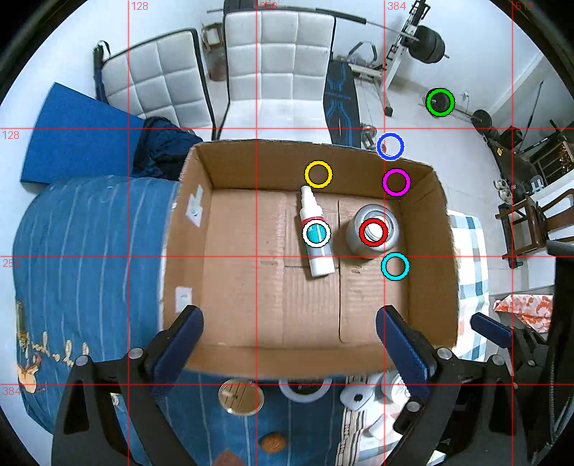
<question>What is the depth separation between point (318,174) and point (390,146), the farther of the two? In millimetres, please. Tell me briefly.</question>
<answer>Point (390,146) is farther from the camera than point (318,174) by 1020 millimeters.</answer>
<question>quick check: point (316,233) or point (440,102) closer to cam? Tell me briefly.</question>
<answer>In the depth comparison of point (316,233) and point (440,102), the closer one is point (316,233).</answer>
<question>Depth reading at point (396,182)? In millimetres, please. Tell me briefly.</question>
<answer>Point (396,182) is at a depth of 305 millimeters.</answer>
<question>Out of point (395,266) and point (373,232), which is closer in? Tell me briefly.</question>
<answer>Of point (395,266) and point (373,232), the camera is closer to point (373,232).</answer>
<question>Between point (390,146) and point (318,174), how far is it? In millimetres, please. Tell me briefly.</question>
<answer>As the crow flies, point (318,174) to point (390,146) is 1358 millimeters.</answer>
